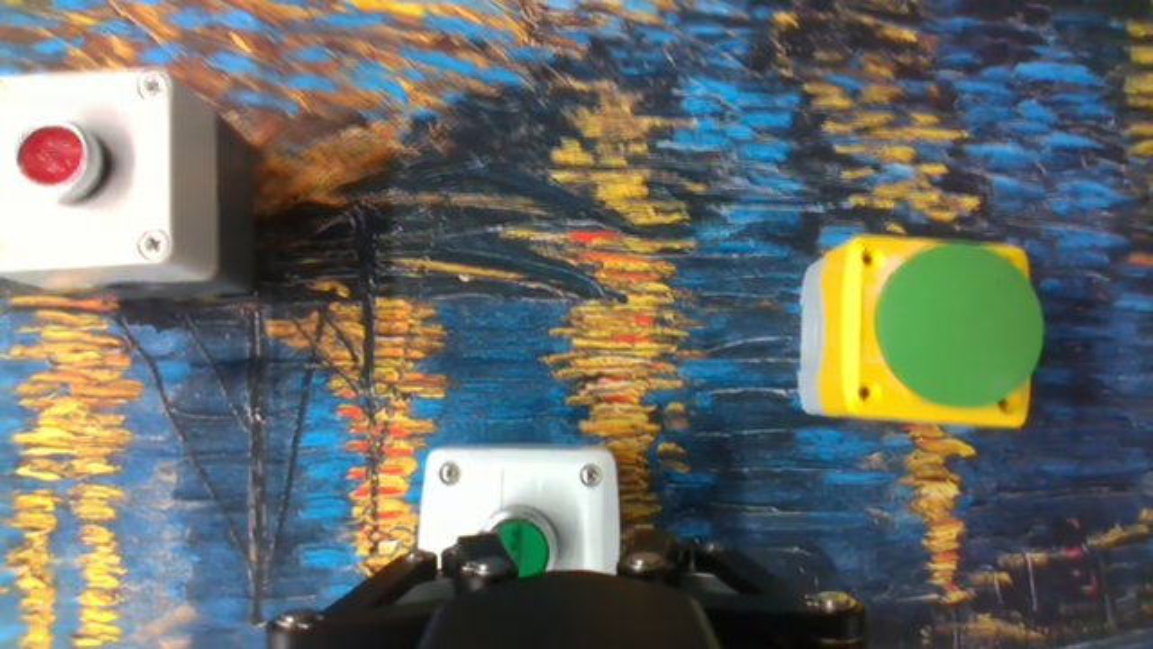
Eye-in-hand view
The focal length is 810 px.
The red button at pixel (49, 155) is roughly 1 inch across.
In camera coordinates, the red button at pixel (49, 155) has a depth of 11 inches.
